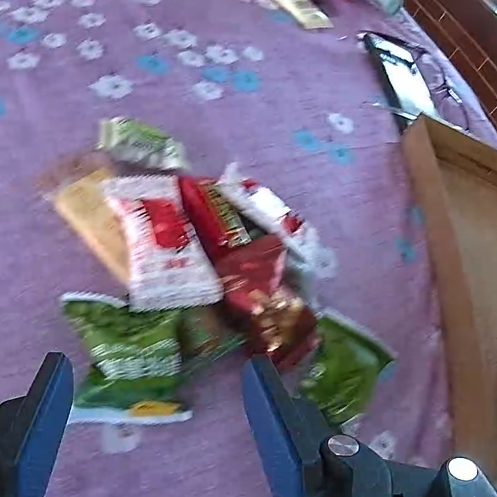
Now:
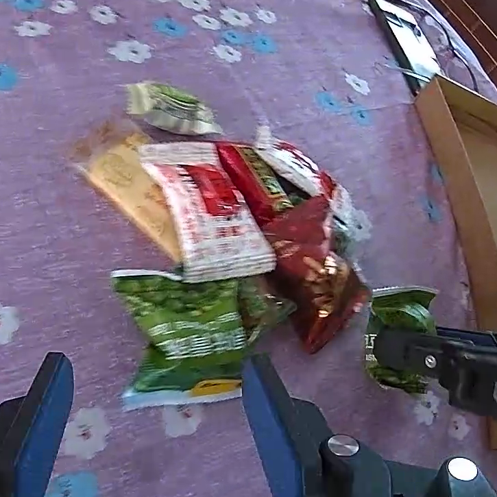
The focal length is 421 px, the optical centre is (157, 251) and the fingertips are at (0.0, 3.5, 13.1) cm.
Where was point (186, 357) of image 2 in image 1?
[120, 377]
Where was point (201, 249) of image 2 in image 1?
[148, 279]
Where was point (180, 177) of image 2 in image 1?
[136, 211]
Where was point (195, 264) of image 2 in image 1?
[141, 293]
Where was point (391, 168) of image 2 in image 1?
[366, 208]
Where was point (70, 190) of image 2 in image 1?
[37, 216]
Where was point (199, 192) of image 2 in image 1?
[151, 225]
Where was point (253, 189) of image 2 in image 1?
[209, 224]
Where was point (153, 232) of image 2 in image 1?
[109, 260]
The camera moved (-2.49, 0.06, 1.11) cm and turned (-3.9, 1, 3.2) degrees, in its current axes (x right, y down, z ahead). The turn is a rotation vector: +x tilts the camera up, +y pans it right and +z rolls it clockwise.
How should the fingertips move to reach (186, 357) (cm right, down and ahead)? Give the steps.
In image 1: (120, 377)
Lens distortion: small
With the camera's turn undone = (120, 377) rotated by (3.9, -1, -3.2) degrees = (120, 349)
Disparity in x = 120 - 186 = -66 px
Pixels from centre = 120 - 157 = -37 px
Depth = (focal length * move right - pixels from centre * move ahead) / disparity = (421 * (-2.49) - (-37) * 1.11) / (-66) = (-1048.29 - (-41.07)) / (-66) = -1007.22 / (-66) = 15.3 cm
Right of the camera ≈ 1.1 cm
Down from the camera ≈ 4.0 cm
Offset = (right, down, depth) - fingertips = (1.1, 4.0, 15.3) - (0.0, 3.5, 13.1) = (1.1, 0.5, 2.2) cm
Is that point where the fingertips would close? no
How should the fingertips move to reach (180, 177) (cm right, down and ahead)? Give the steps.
In image 1: (136, 211)
Lens distortion: small
With the camera's turn undone = (136, 211) rotated by (3.9, -1, -3.2) degrees = (125, 183)
Disparity in x = 125 - 180 = -55 px
Pixels from centre = 125 - 157 = -32 px
Depth = (focal length * move right - pixels from centre * move ahead) / disparity = (421 * (-2.49) - (-32) * 1.11) / (-55) = (-1048.29 - (-35.52)) / (-55) = -1012.77 / (-55) = 18.4 cm
Right of the camera = (x - centre x) * depth / focal length = (180 - 157) * 18.4 / 421 = 1.0 cm
Down from the camera = (y - centre y) * depth / focal length = (177 - 251) * 18.4 / 421 = -3.2 cm
Offset = (right, down, depth) - fingertips = (1.0, -3.2, 18.4) - (0.0, 3.5, 13.1) = (1.0, -6.7, 5.3) cm
Is that point where the fingertips would close? no
